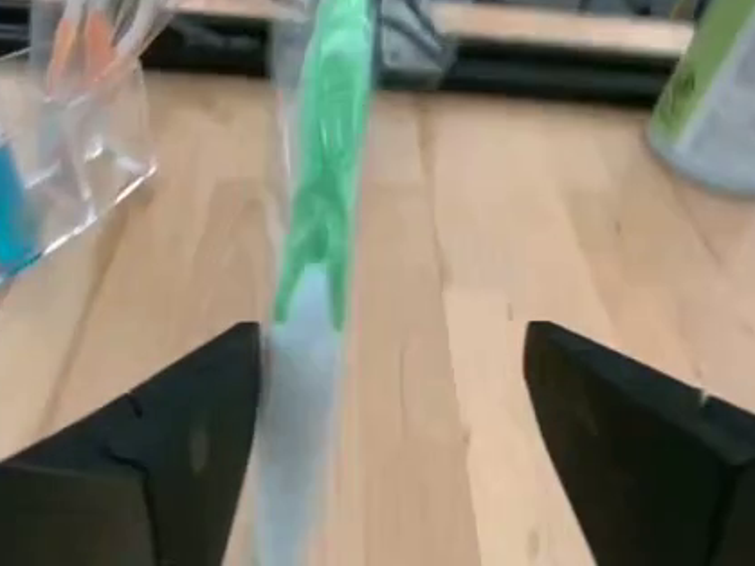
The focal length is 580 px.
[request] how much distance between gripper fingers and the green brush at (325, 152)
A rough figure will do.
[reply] Approximately 4 centimeters
